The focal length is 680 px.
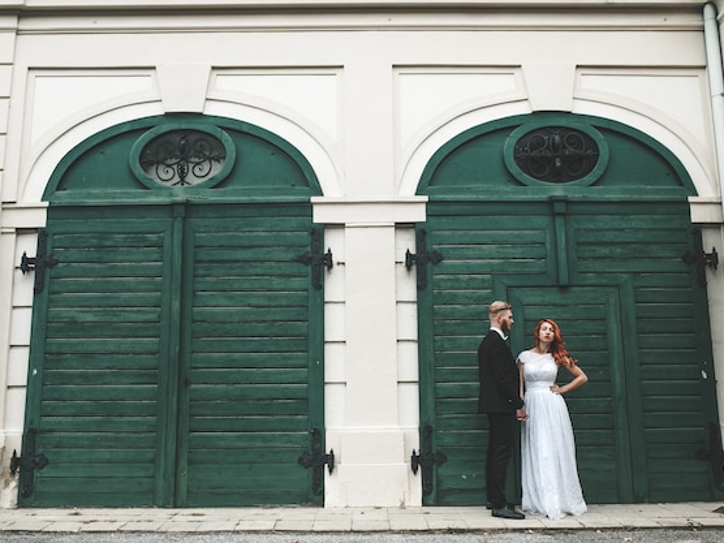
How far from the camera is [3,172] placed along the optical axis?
6730mm

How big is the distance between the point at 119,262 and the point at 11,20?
111 inches

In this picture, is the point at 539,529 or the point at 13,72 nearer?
the point at 539,529

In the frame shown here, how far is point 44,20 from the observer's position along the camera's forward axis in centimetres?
711

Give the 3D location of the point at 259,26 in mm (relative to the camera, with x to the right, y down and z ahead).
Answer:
(-1053, -2521, 7051)

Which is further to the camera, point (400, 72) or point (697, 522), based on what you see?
point (400, 72)

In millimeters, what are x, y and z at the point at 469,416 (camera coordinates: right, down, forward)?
(1002, 1348, 6387)

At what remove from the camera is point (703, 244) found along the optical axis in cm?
675

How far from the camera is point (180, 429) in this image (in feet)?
20.8

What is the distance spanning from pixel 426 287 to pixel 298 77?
99.0 inches

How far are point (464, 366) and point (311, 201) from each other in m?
2.16

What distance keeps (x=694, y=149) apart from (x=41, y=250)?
6.55 metres

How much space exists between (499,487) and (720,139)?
159 inches

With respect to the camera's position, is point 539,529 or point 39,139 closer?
point 539,529

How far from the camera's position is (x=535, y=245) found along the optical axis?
262 inches

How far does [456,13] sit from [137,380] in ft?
16.0

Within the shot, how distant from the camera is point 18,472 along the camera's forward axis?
20.6 feet

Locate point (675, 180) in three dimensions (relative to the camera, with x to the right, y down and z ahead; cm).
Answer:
(316, -92, 691)

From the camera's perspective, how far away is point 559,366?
6422 mm

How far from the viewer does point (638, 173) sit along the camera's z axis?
6906 mm

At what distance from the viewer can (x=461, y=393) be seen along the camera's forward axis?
642 cm
